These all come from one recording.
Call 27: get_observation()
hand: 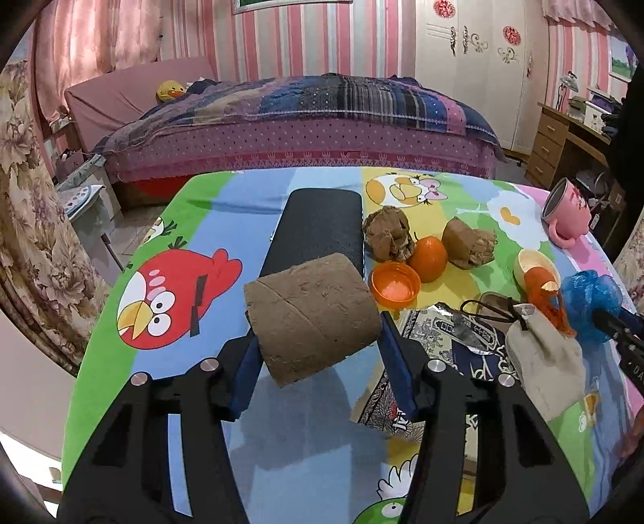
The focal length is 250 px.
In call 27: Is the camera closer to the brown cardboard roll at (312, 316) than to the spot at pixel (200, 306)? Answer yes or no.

yes

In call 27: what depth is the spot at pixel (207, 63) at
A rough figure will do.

about 203 centimetres

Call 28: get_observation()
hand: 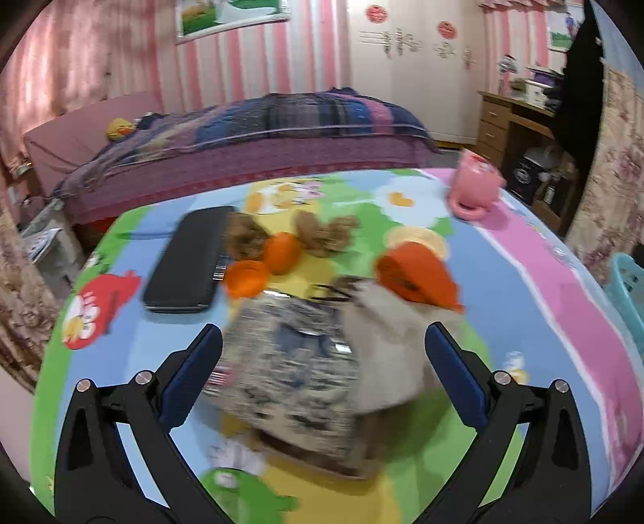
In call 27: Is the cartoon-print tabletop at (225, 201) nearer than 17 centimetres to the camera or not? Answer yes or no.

no

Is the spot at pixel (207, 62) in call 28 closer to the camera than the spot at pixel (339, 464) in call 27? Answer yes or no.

no

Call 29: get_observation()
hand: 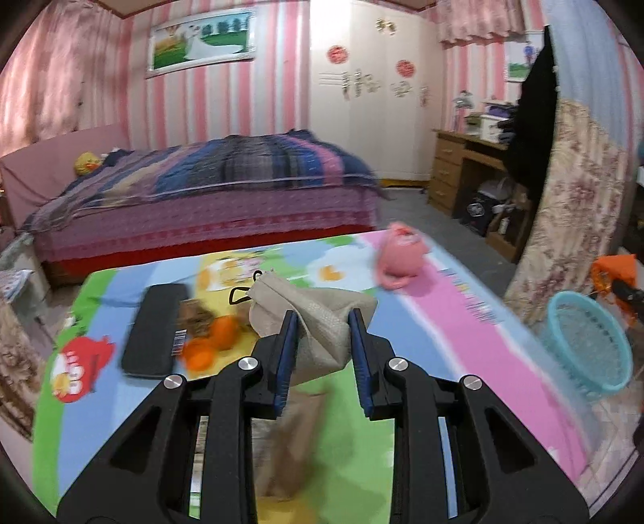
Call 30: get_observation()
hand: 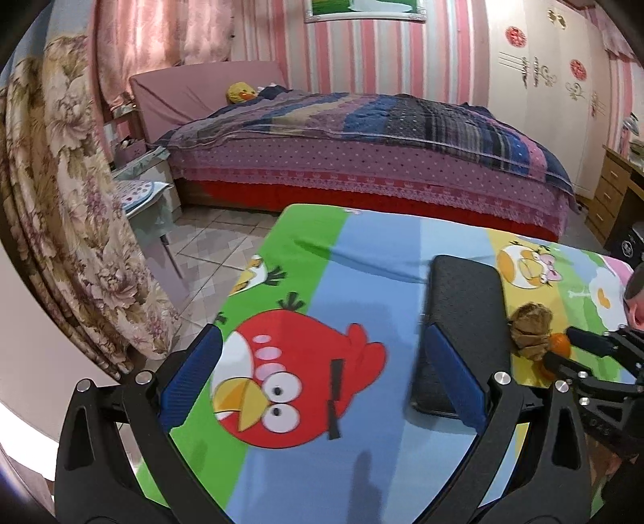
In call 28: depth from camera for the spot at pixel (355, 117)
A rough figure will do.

about 89 centimetres

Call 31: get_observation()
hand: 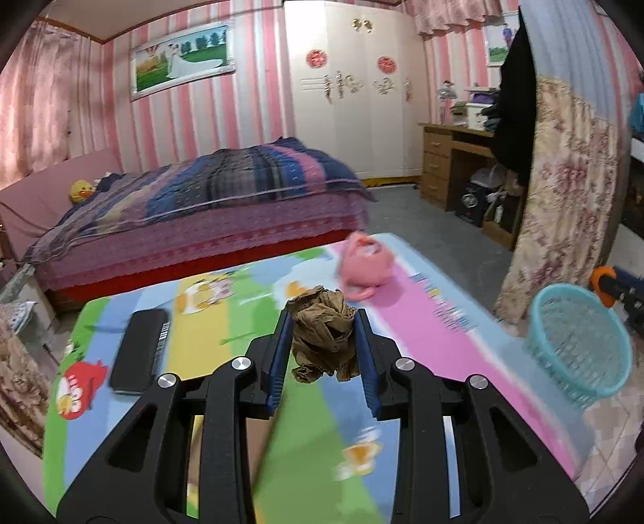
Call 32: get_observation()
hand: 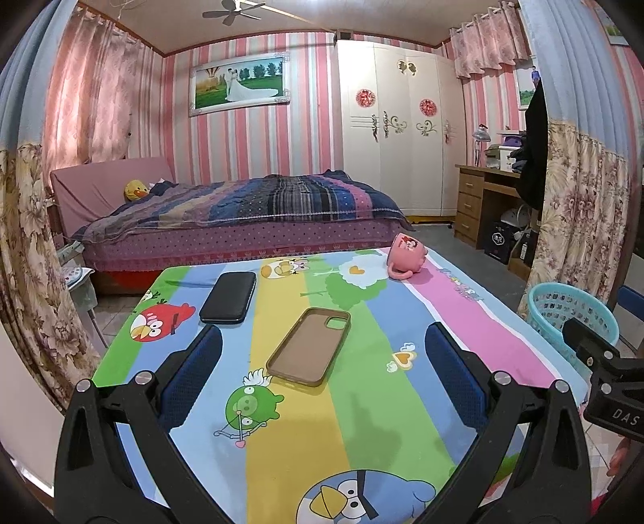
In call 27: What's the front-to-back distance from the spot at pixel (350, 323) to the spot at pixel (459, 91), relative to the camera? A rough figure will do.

about 156 centimetres

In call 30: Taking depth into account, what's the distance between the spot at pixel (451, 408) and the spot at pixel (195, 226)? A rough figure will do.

about 144 centimetres

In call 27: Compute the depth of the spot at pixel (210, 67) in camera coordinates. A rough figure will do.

about 211 centimetres

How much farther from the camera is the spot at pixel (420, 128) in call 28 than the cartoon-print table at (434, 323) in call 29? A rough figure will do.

60 centimetres

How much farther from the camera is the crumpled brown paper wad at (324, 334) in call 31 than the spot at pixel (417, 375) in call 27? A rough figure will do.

3 centimetres

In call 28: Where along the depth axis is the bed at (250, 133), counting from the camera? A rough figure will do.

about 88 centimetres

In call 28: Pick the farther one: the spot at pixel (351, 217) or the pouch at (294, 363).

the spot at pixel (351, 217)

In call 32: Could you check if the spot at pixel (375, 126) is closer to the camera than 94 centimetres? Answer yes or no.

no

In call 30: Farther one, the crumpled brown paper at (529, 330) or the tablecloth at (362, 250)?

the tablecloth

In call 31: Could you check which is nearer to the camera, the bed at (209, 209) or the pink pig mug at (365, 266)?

the pink pig mug

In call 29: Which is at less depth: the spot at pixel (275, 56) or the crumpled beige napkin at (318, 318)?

the crumpled beige napkin at (318, 318)

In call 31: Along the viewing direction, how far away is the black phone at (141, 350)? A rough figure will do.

about 26 centimetres

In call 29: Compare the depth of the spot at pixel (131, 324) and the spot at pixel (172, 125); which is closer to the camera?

the spot at pixel (131, 324)

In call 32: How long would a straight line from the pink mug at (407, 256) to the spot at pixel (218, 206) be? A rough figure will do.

about 106 centimetres

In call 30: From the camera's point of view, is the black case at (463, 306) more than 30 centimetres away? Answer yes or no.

no

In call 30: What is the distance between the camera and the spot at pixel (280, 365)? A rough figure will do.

about 17 centimetres

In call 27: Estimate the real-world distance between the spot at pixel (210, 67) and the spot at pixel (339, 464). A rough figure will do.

about 338 centimetres

